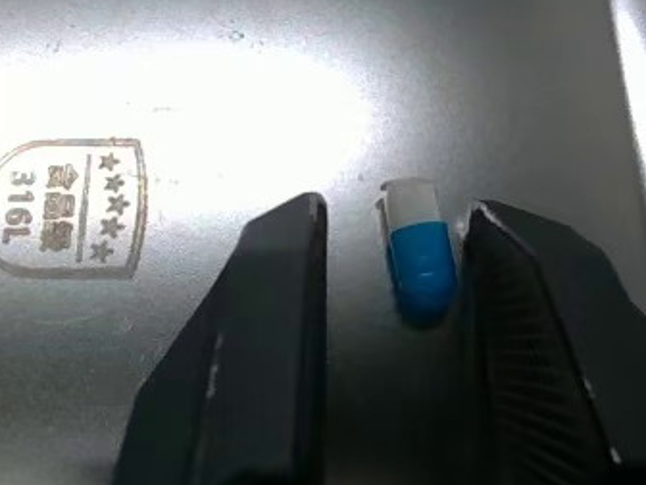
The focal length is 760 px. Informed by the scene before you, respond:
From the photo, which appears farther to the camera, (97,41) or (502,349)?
(97,41)

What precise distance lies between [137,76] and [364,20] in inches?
1.37

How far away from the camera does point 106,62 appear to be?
4.30 inches

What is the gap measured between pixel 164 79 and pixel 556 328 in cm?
6.7

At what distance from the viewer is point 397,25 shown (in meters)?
0.112

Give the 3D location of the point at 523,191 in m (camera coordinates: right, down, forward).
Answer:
(0.028, -0.007, 0.106)

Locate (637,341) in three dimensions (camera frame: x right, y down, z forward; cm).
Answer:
(2.8, 0.9, 6.7)

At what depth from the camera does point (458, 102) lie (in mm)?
109

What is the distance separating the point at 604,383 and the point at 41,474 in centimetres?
6.9

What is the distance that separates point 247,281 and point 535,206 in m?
0.047

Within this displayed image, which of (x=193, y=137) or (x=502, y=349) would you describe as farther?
(x=193, y=137)

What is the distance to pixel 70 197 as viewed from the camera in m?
0.104

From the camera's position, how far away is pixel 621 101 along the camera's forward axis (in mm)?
111

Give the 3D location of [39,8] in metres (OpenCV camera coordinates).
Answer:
(-0.042, -0.035, 0.109)

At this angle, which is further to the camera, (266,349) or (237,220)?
(237,220)

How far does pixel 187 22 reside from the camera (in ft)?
0.362

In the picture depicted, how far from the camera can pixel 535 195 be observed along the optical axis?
0.106m

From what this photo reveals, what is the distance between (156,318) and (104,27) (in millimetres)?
44

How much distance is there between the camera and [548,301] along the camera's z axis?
0.071 meters

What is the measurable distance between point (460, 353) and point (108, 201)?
52 mm

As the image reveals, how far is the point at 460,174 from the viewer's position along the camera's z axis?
0.350 feet
